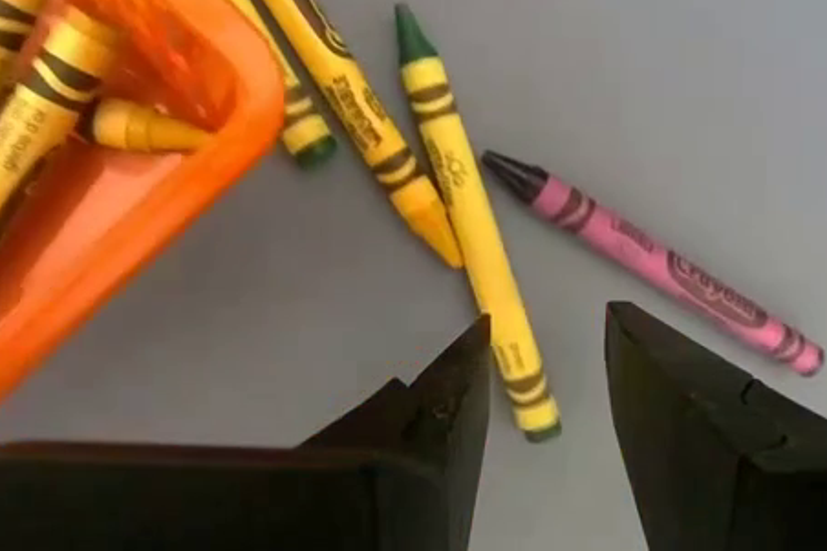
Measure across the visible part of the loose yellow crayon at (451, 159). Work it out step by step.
Physical size ≈ 9.5 cm
Edge pixels: (399, 5), (545, 437)
Apparent size = √((545 - 399)² + (437 - 5)²) = 456 px
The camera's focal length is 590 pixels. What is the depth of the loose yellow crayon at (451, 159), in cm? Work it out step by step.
Distance = focal length · physical size / apparent size = 590 · 9.5 / 456 = 12.3 cm
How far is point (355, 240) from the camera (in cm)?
12.1
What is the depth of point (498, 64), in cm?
12.7
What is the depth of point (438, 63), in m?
0.118
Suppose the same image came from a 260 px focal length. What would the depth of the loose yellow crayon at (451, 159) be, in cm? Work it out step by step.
Distance = focal length · physical size / apparent size = 260 · 9.5 / 456 = 5.4 cm
